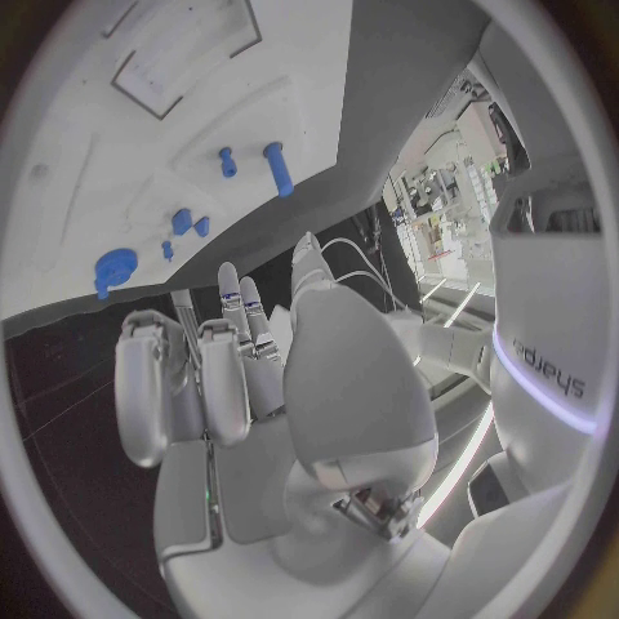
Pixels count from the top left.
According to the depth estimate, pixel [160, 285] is 32.0 centimeters from the camera.
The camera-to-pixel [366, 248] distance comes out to 75.9 centimeters.
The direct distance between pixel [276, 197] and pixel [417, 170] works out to 407.7 centimeters.
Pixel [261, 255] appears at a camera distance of 60.3 centimeters.
